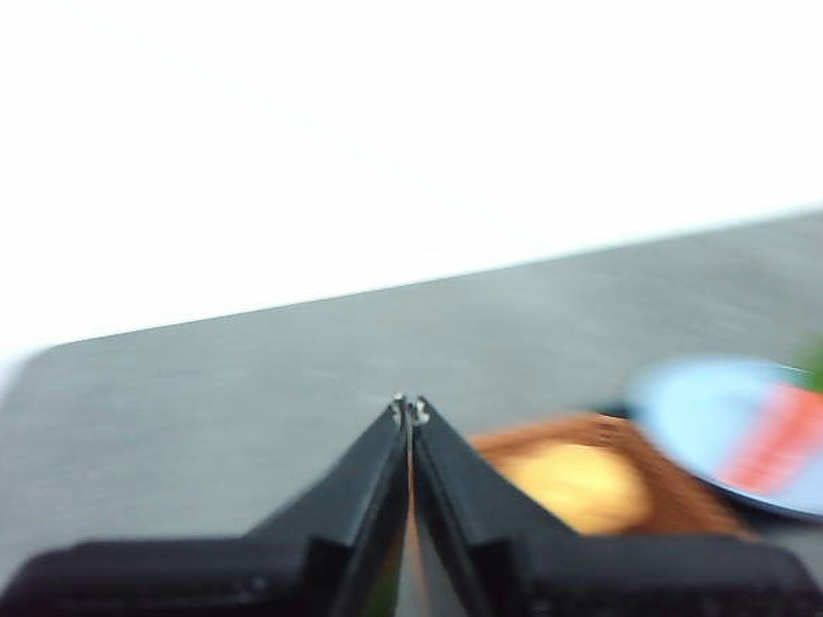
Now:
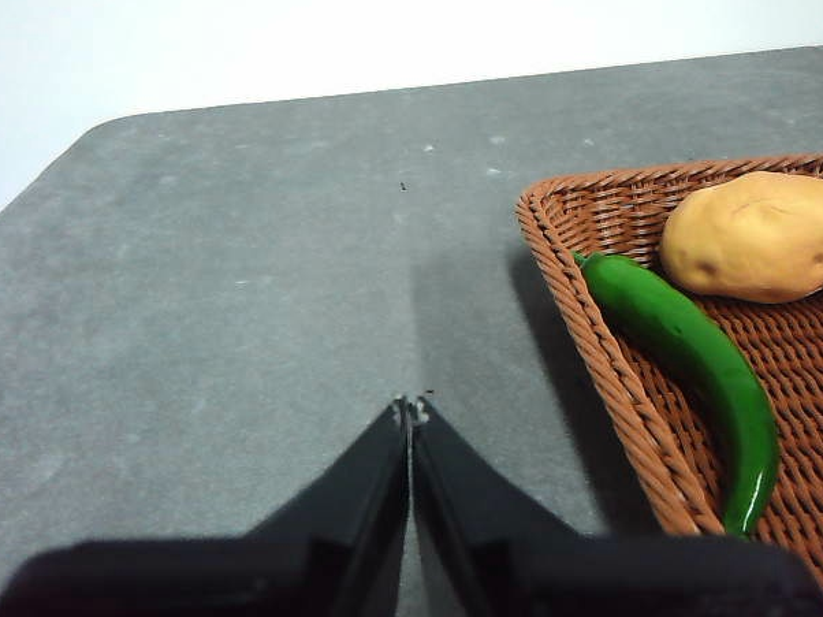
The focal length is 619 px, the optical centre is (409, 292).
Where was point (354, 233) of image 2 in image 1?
[252, 480]
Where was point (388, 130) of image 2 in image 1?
[274, 353]
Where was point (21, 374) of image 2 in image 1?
out of view
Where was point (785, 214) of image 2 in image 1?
[553, 481]
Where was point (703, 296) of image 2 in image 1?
hidden
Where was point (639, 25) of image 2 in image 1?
[470, 236]
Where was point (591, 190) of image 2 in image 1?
hidden
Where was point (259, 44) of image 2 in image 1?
[152, 279]
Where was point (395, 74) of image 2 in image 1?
[276, 290]
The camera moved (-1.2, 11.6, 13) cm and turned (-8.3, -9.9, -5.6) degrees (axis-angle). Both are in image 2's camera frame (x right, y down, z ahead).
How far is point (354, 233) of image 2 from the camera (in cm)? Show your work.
Same point in image 1: (252, 480)
Lens distortion: small
Corrected for the turn = (252, 480) rotated by (8.3, 9.9, 5.6) degrees = (353, 371)
Disparity in y = 371 − 233 = 138 px
Pixels from centre = 371 − 292 = 79 px
Depth = (focal length × move down − pixels from centre × move ahead) / disparity = (619 × 11.6 − 79 × 13) / 138 = (7180.4 − 1027) / 138 = 6153.4 / 138 = 44.6 cm
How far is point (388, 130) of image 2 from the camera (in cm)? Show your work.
Same point in image 1: (274, 353)
Lens distortion: small
Corrected for the turn = (274, 353) rotated by (8.3, 9.9, 5.6) degrees = (382, 255)
Disparity in y = 255 − 130 = 125 px
Pixels from centre = 255 − 292 = -37 px
Depth = (focal length × move down − pixels from centre × move ahead) / disparity = (619 × 11.6 − (-37) × 13) / 125 = (7180.4 − (-481)) / 125 = 7661.4 / 125 = 61.3 cm
